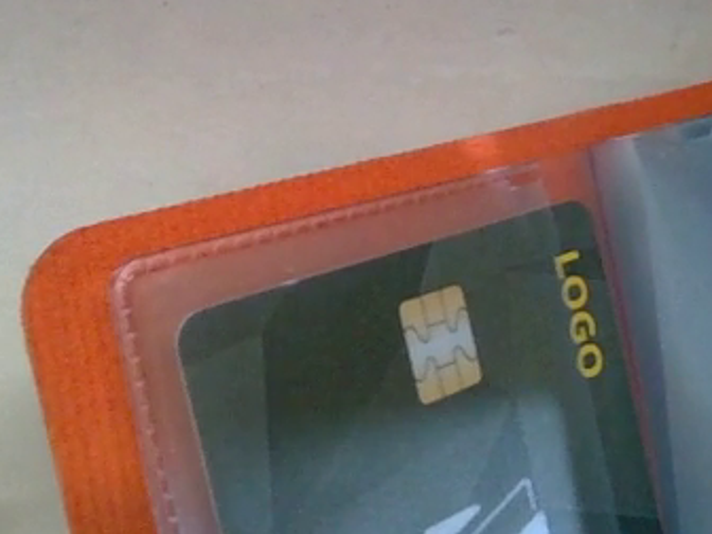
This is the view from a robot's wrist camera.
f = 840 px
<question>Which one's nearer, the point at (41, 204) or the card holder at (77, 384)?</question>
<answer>card holder at (77, 384)</answer>
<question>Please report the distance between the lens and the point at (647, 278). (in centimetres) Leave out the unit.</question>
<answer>10.2</answer>
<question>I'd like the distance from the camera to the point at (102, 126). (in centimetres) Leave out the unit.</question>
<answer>10.9</answer>
